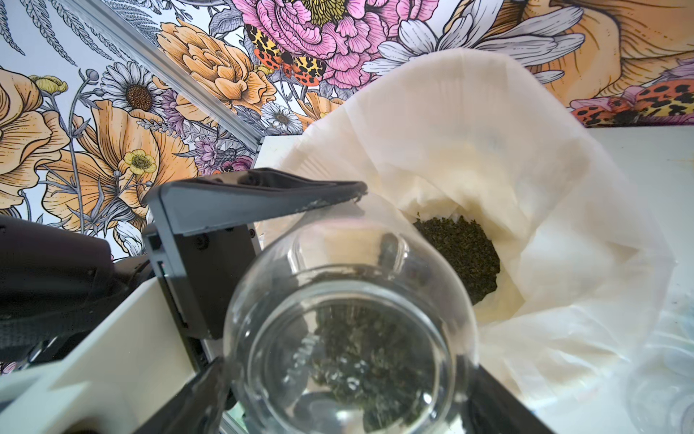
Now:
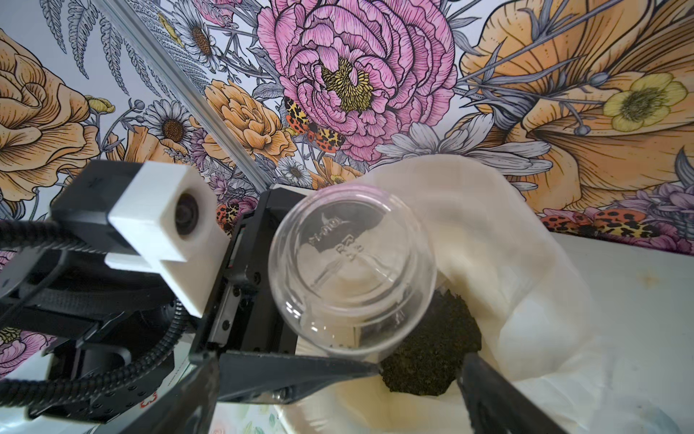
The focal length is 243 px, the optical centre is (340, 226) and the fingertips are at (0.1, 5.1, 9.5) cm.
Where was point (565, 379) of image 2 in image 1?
[603, 306]
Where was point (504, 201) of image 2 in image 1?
[521, 98]
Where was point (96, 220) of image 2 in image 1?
out of view
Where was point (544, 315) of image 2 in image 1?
[573, 229]
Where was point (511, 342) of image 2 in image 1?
[534, 263]
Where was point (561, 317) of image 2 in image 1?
[596, 228]
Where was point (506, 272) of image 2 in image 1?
[525, 188]
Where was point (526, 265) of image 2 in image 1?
[552, 174]
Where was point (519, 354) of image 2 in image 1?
[543, 276]
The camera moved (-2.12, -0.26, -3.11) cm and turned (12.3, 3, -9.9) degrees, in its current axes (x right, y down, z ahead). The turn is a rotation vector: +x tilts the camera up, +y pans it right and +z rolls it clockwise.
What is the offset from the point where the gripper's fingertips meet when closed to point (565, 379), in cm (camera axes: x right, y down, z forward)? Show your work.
Match in image 1: (603, 306)
Lens distortion: small, but non-square pixels can throw off triangulation
Depth ≈ 14.8 cm
Right of the camera ≈ 13.8 cm
Down from the camera ≈ 8.7 cm
From the fingertips = (right, down, depth) - fingertips = (13.8, 8.7, 14.8) - (0.1, 5.1, 9.5) = (13.7, 3.6, 5.3) cm
Would the fingertips close on that exact spot? no
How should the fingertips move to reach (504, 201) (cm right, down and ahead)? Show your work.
Match in image 1: (521, 98)
Lens distortion: small, but non-square pixels can throw off triangulation
Depth ≈ 22.6 cm
Right of the camera ≈ 15.2 cm
Down from the camera ≈ -2.1 cm
From the fingertips = (right, down, depth) - fingertips = (15.2, -2.1, 22.6) - (0.1, 5.1, 9.5) = (15.1, -7.2, 13.1) cm
Would the fingertips close on that exact spot? no
